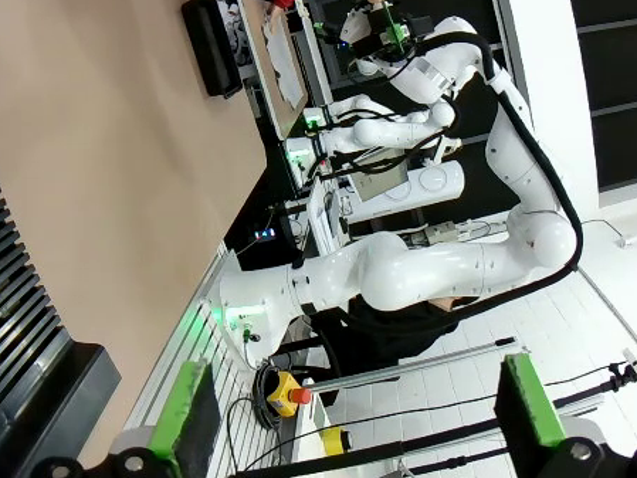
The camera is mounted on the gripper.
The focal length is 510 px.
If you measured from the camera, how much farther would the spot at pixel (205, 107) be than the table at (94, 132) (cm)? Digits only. 34.4
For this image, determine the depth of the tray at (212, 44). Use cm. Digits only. 79.4
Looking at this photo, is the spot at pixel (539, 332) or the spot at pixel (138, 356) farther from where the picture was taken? spot at pixel (539, 332)
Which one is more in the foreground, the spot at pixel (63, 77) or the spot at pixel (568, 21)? spot at pixel (63, 77)
